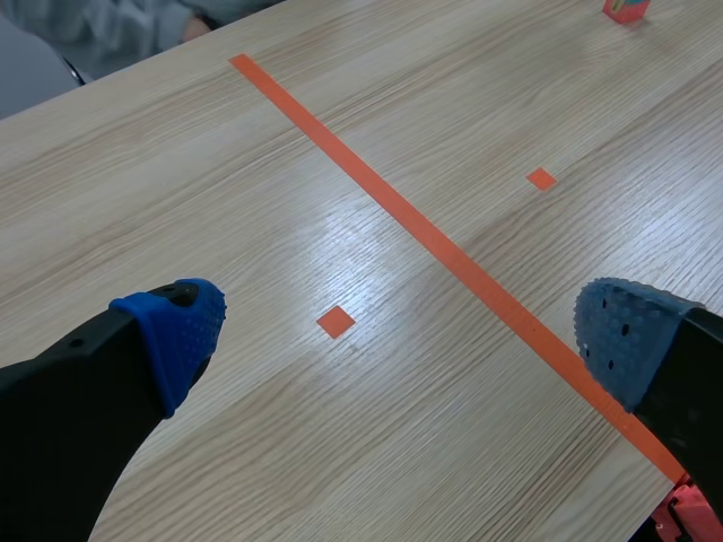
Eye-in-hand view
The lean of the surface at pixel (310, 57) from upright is 90°.
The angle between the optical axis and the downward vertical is 32°.
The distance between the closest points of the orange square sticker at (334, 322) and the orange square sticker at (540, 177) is 20 cm.
